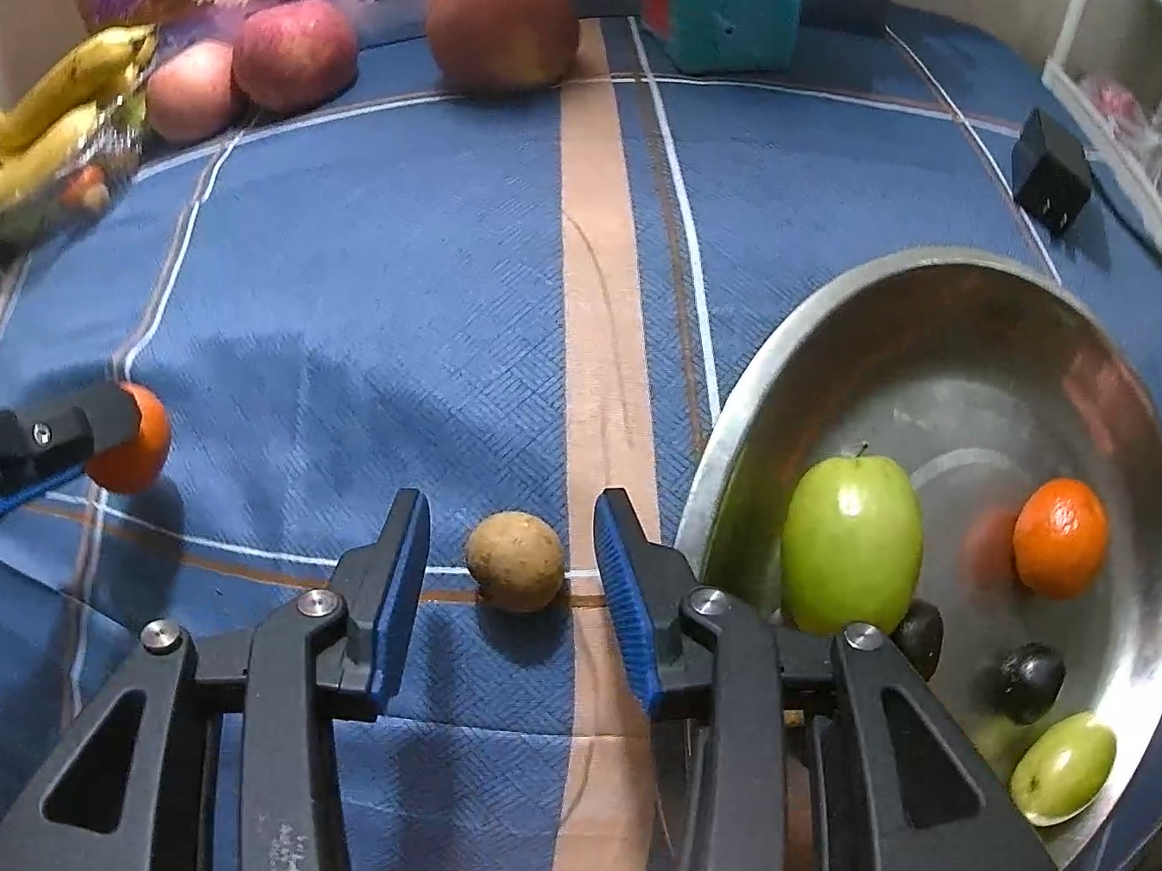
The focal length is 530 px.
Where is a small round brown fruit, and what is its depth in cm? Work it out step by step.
Position in the image: (516, 559)
Endpoints: (466, 561), (564, 561)
Apparent span = 564 - 466 = 98 px
Actual span: about 2.4 cm
Distance from the camera = focal length * actual span / apparent span = 530 * 2.4 / 98 = 13.0 cm
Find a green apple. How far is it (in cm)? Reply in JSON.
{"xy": [852, 532], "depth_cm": 9.9}
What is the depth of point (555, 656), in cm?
12.9
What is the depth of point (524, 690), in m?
0.126
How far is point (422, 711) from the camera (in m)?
0.126
